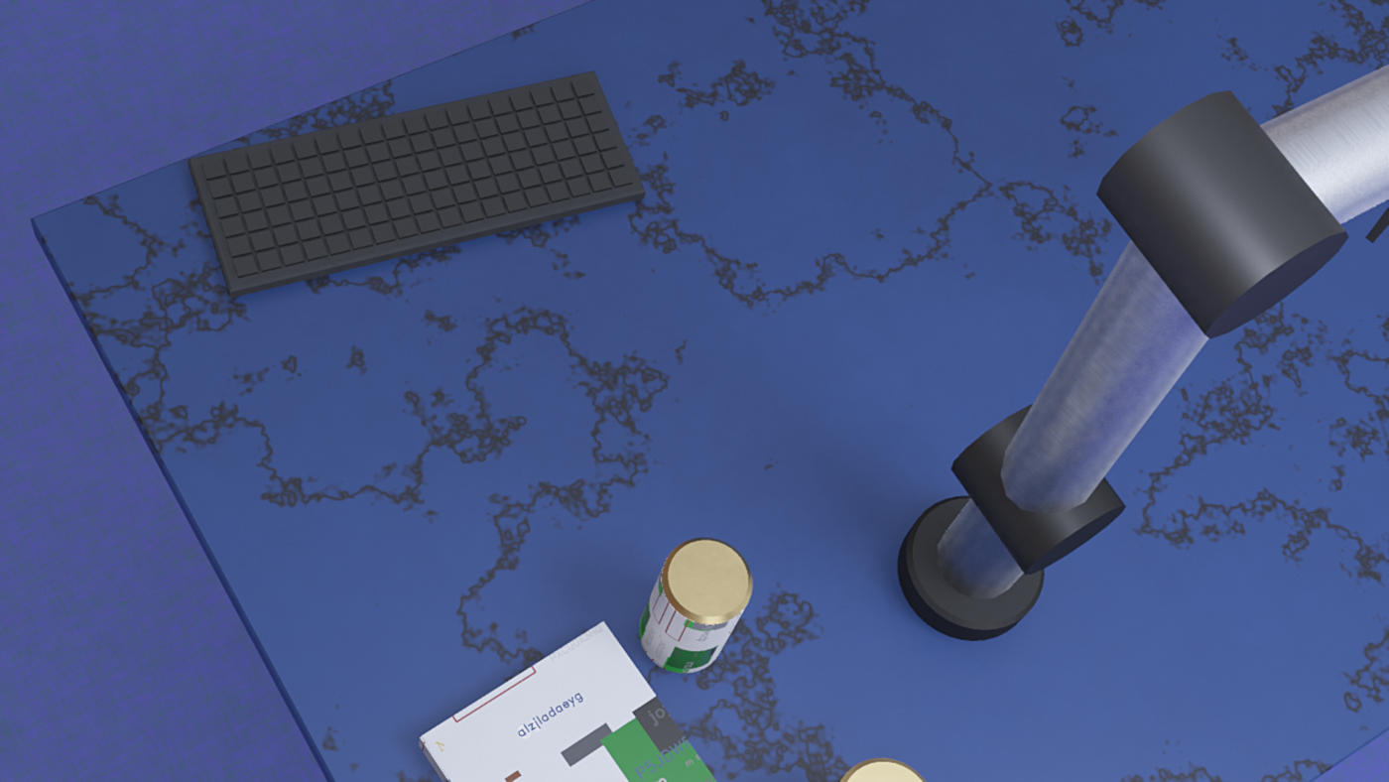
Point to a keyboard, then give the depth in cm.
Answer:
(412, 182), 155.3 cm

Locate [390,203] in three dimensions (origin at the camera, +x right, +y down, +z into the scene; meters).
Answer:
(-0.251, -0.155, 1.540)

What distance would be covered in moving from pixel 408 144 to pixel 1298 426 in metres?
0.801

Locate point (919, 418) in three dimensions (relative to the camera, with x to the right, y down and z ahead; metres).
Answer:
(0.187, 0.023, 1.554)

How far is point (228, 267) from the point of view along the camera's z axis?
4.896 ft

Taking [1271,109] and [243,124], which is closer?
[1271,109]

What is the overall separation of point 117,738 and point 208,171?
0.777 m

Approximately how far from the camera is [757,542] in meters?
1.479

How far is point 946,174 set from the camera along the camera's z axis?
1670 mm

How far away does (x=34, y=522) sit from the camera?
2.108 meters

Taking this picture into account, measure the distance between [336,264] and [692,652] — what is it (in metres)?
0.435

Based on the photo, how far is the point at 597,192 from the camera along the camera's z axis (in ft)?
5.190

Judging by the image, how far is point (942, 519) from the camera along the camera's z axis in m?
1.476

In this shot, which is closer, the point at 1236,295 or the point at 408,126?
the point at 1236,295

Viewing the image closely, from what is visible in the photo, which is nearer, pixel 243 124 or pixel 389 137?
pixel 389 137

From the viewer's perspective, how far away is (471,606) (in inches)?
55.73

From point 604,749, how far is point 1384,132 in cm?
70.1

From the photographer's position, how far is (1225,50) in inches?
70.50
